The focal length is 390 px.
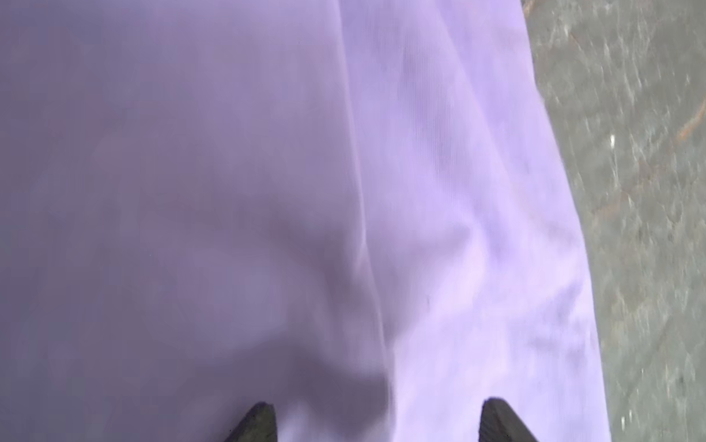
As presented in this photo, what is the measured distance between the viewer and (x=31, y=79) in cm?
8.0

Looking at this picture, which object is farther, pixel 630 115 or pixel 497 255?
pixel 630 115

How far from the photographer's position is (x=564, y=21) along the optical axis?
16.8 centimetres

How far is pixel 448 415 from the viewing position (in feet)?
0.42

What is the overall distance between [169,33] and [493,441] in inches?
4.32

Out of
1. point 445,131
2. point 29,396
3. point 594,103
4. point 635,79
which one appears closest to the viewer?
point 29,396

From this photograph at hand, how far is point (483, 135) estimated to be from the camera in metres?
0.14

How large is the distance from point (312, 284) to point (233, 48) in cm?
6.0

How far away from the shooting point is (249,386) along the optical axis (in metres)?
0.10

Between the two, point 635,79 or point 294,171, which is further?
point 635,79

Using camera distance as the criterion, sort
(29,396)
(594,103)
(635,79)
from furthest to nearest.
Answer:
1. (635,79)
2. (594,103)
3. (29,396)

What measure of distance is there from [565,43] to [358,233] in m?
0.14

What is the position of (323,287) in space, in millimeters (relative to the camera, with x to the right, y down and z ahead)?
(-8, 17, 109)

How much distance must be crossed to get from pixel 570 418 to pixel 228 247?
0.16 meters

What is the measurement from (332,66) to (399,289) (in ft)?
0.21

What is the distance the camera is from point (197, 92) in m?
0.09

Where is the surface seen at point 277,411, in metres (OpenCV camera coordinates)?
(-0.019, 0.045, 0.102)

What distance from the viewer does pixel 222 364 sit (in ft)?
0.32

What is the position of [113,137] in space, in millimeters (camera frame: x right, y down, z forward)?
(-51, -17, 86)

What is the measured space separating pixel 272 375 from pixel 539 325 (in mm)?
108

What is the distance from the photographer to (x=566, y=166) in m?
0.17

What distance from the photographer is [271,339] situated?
0.10 metres

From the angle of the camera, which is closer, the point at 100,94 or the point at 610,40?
the point at 100,94
